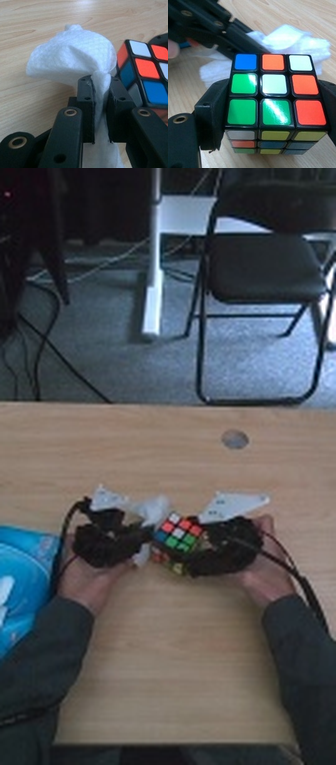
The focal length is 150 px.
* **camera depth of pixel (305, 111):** 7 cm
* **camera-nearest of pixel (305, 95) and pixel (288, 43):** Pixel (305, 95)
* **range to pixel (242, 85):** 8 cm
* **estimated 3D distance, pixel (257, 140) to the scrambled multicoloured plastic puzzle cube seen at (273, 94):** 3 cm
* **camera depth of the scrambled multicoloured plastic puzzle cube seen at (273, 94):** 8 cm
